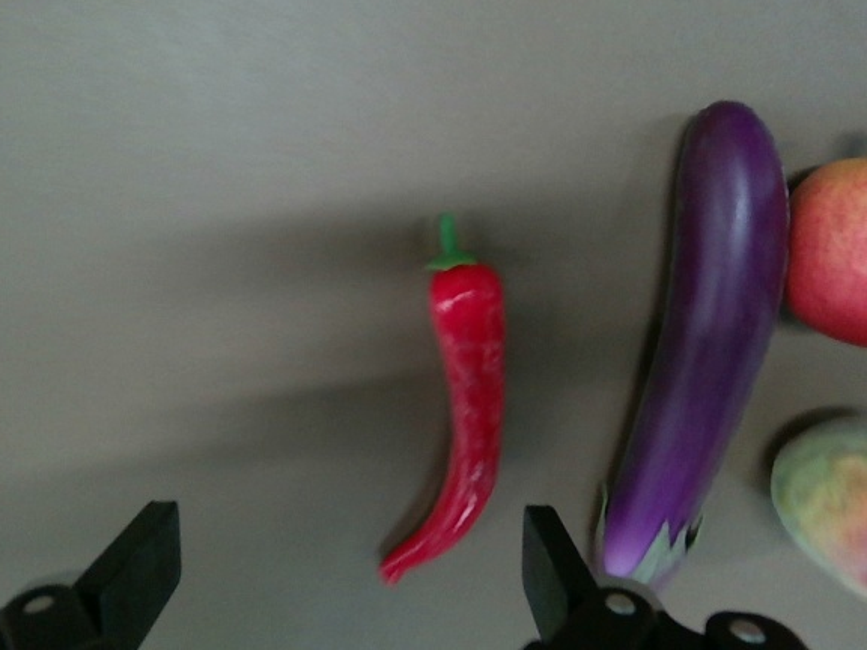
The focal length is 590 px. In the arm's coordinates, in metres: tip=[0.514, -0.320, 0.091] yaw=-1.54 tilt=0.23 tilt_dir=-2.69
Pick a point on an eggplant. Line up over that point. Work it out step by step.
Eggplant: pixel (727, 252)
Going straight down, the gripper lands at: (345, 371)
Offset right in the image ≈ 0.148 m
Offset up in the image ≈ 0.056 m
Image right, in the arm's axes = (cos(yaw), sin(yaw)) = (cos(-1.54), sin(-1.54)) = (0.031, -1.000)
Image up, in the arm's axes = (-sin(yaw), cos(yaw)) = (1.000, 0.031)
Move = offset right × image right + offset up × image up = 0.148 × (0.031, -1.000) + 0.056 × (1.000, 0.031) = (0.061, -0.146) m
New position = tip + move = (0.514, -0.320) + (0.061, -0.146) = (0.575, -0.466) m
Distance to move = √(0.061² + (-0.146)²) = 0.158 m
Lined up before the move (within 0.02 m)? 0.158 ≥ 0.02, so no
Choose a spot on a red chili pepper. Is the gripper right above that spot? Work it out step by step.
Red chili pepper: pixel (467, 289)
Going straight down, the gripper lands at: (345, 371)
Offset right in the image ≈ 0.048 m
Offset up in the image ≈ 0.043 m
Image right, in the arm's axes = (cos(yaw), sin(yaw)) = (cos(-1.54), sin(-1.54)) = (0.031, -1.000)
Image up, in the arm's axes = (-sin(yaw), cos(yaw)) = (1.000, 0.031)
Move = offset right × image right + offset up × image up = 0.048 × (0.031, -1.000) + 0.043 × (1.000, 0.031) = (0.044, -0.047) m
New position = tip + move = (0.514, -0.320) + (0.044, -0.047) = (0.558, -0.367) m
Distance to move = √(0.044² + (-0.047)²) = 0.064 m
Lined up (within 0.02 m)? 0.064 ≥ 0.02, so no
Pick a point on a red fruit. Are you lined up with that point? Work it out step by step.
Red fruit: pixel (828, 205)
Going straight down, the gripper lands at: (345, 371)
Offset right in the image ≈ 0.181 m
Offset up in the image ≈ 0.074 m
Image right, in the arm's axes = (cos(yaw), sin(yaw)) = (cos(-1.54), sin(-1.54)) = (0.031, -1.000)
Image up, in the arm's axes = (-sin(yaw), cos(yaw)) = (1.000, 0.031)
Move = offset right × image right + offset up × image up = 0.181 × (0.031, -1.000) + 0.074 × (1.000, 0.031) = (0.080, -0.179) m
New position = tip + move = (0.514, -0.320) + (0.080, -0.179) = (0.594, -0.499) m
Distance to move = √(0.080² + (-0.179)²) = 0.196 m
Lined up (within 0.02 m)? 0.196 ≥ 0.02, so no
